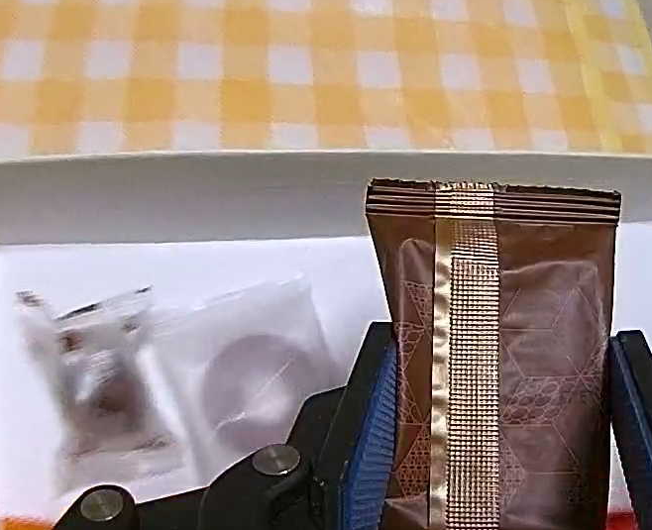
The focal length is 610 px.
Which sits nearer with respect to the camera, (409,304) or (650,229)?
(409,304)

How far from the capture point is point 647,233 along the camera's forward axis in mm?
240

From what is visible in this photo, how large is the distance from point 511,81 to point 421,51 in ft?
0.134

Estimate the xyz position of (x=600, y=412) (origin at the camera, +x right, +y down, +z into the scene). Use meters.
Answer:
(0.047, 0.027, 0.103)

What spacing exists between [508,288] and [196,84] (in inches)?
6.04

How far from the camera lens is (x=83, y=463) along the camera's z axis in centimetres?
16.3

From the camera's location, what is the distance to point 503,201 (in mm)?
111

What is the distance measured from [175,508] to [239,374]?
3.80 inches

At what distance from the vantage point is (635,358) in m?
0.100

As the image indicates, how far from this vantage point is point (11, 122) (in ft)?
0.654

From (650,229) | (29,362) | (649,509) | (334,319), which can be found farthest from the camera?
(650,229)

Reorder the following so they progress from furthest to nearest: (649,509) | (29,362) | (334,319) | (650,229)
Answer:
(650,229), (334,319), (29,362), (649,509)

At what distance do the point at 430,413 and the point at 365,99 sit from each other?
15.1 centimetres

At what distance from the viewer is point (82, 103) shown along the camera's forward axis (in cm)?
20.8

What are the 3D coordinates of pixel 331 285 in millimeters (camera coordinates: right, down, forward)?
(2, 7, 204)

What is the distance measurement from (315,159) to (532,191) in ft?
0.285

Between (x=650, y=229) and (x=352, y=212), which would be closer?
(x=352, y=212)

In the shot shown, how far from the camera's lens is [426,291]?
11.1cm

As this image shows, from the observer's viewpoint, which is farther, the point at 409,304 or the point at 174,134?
the point at 174,134

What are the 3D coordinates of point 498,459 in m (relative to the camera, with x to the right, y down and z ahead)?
(0.029, 0.035, 0.106)

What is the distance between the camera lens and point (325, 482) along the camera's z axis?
84 mm

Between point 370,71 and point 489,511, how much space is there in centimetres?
17.8

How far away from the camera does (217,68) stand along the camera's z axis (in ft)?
0.737
